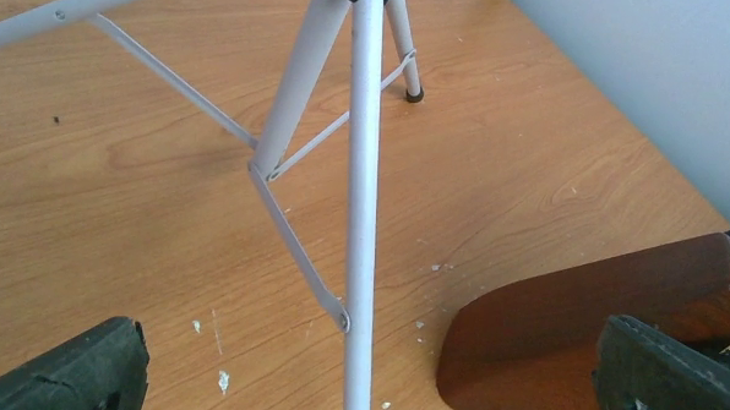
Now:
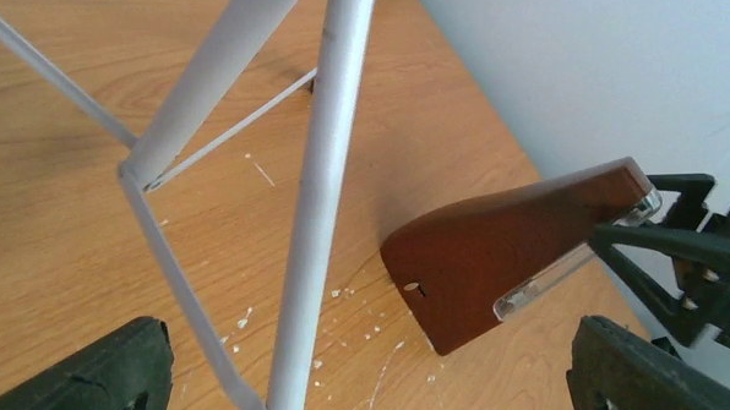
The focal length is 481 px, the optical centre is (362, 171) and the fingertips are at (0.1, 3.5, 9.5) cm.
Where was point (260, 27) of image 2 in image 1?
[321, 41]
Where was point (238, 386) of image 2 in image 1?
[326, 297]
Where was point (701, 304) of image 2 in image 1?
out of view
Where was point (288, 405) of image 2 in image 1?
[359, 307]
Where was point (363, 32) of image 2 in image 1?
[378, 31]
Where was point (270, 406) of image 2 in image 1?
[347, 309]
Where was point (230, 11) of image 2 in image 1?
[301, 34]
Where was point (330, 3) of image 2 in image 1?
[353, 13]
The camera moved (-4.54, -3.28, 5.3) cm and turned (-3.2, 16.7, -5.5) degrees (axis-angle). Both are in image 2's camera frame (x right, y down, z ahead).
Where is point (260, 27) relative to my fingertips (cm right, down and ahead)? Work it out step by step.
Same point in image 1: (321, 41)
Lens distortion: small
Without the rotation = (321, 41) rotated by (3.2, -16.7, 5.5) degrees = (186, -9)
Parallax in x = 186 − 260 = -74 px
Pixels from centre = 186 − 362 = -176 px
Depth = (focal length × move right − pixels from centre × move ahead) / parallax = (481 × (-4.54) − (-176) × 5.3) / (-74) = (-2183.74 − (-932.8)) / (-74) = -1250.94 / (-74) = 16.9 cm
Right of the camera = (x − centre x) × depth / focal length = (260 − 362) × 16.9 / 481 = -3.6 cm
Down from the camera = (y − centre y) × depth / focal length = (27 − 171) × 16.9 / 481 = -5.1 cm
Offset = (right, down, depth) − fingertips = (-3.6, -5.1, 16.9) − (0.1, 3.5, 9.5) = (-3.7, -8.6, 7.4) cm
If I closed now, would that point be between the fingertips? no
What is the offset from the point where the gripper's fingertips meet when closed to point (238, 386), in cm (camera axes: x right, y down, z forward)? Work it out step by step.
Same point in image 1: (326, 297)
Lens distortion: small
Without the rotation = (326, 297) rotated by (3.2, -16.7, 5.5) degrees = (167, 265)
Parallax in y = 265 − 386 = -121 px
Pixels from centre = 265 − 171 = 94 px
Depth = (focal length × move down − pixels from centre × move ahead) / parallax = (481 × (-3.28) − 94 × 5.3) / (-121) = (-1577.68 − 498.2) / (-121) = -2075.88 / (-121) = 17.2 cm
Right of the camera = (x − centre x) × depth / focal length = (238 − 362) × 17.2 / 481 = -4.4 cm
Down from the camera = (y − centre y) × depth / focal length = (386 − 171) × 17.2 / 481 = 7.7 cm
Offset = (right, down, depth) − fingertips = (-4.4, 7.7, 17.2) − (0.1, 3.5, 9.5) = (-4.5, 4.2, 7.7) cm
If I closed now, would that point be between the fingertips? no
